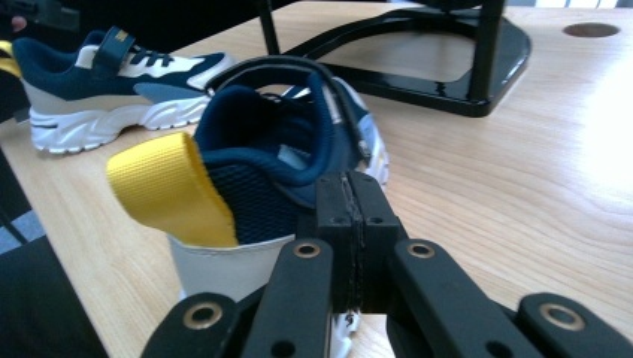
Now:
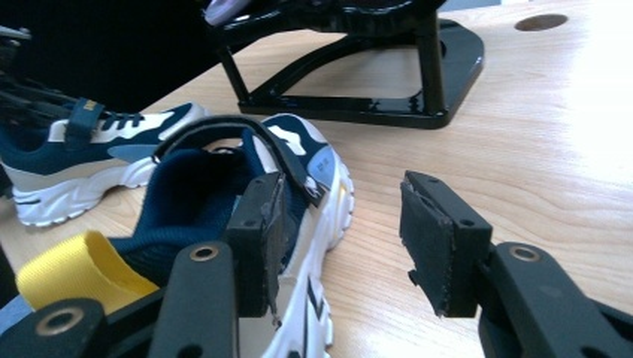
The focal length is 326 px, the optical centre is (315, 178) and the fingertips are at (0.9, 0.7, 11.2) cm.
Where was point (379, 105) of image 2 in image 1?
[419, 85]
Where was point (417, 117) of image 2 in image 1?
[458, 102]
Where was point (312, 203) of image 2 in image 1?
[363, 162]
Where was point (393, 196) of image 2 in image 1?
[428, 174]
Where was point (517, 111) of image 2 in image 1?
[561, 111]
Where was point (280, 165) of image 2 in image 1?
[343, 116]
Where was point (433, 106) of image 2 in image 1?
[478, 94]
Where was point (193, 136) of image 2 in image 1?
[251, 74]
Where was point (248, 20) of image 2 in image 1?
out of view
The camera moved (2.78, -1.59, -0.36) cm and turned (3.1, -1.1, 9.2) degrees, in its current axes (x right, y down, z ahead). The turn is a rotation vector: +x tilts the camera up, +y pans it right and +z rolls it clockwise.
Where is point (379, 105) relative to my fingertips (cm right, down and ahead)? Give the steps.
Match in image 1: (419, 85)
Lens distortion: small
With the camera's turn undone = (419, 85) rotated by (-3.1, 1.1, -9.2) degrees = (410, 88)
Disparity in x = 410 - 379 = 31 px
Pixels from centre = 410 - 315 = 95 px
Depth = (focal length * move right - pixels from centre * move ahead) / disparity = (326 * 2.78 - 95 * (-0.36)) / 31 = (906.28 - (-34.2)) / 31 = 940.48 / 31 = 30.3 cm
Right of the camera = (x - centre x) * depth / focal length = (379 - 315) * 30.3 / 326 = 5.9 cm
Down from the camera = (y - centre y) * depth / focal length = (105 - 178) * 30.3 / 326 = -6.8 cm
Offset = (right, down, depth) - fingertips = (5.9, -6.8, 30.3) - (0.9, 0.7, 11.2) = (5.0, -7.5, 19.1) cm
Between the fingers? no
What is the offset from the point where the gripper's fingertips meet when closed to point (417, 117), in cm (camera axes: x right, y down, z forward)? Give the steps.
Match in image 1: (458, 102)
Lens distortion: small
With the camera's turn undone = (458, 102) rotated by (-3.1, 1.1, -9.2) degrees = (451, 98)
Disparity in x = 451 - 417 = 34 px
Pixels from centre = 451 - 315 = 136 px
Depth = (focal length * move right - pixels from centre * move ahead) / disparity = (326 * 2.78 - 136 * (-0.36)) / 34 = (906.28 - (-48.96)) / 34 = 955.24 / 34 = 28.1 cm
Right of the camera = (x - centre x) * depth / focal length = (417 - 315) * 28.1 / 326 = 8.8 cm
Down from the camera = (y - centre y) * depth / focal length = (117 - 178) * 28.1 / 326 = -5.3 cm
Offset = (right, down, depth) - fingertips = (8.8, -5.3, 28.1) - (0.9, 0.7, 11.2) = (7.9, -6.0, 16.9) cm
Between the fingers? no
